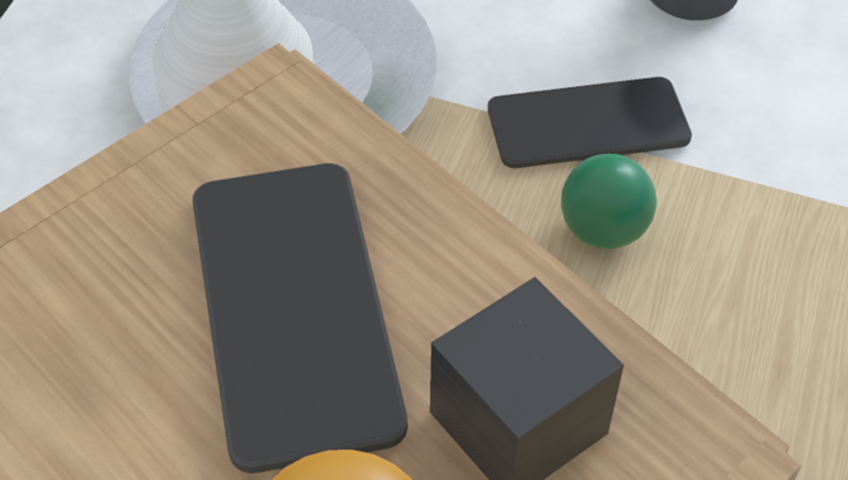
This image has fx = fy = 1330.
depth order the ball at pixel (608, 201) vs the cube at pixel (523, 385) - farther = ball
distance to the phone at pixel (588, 122) minus distance to the surface at (282, 241) (centimeters) = 44.7
farther from viewpoint the surface at (236, 47) vs the surface at (433, 134) = surface at (433, 134)
lens-to-surface at (74, 423) distance (centimeters) = 51.8
the surface at (658, 6) depth (centimeters) = 109.6
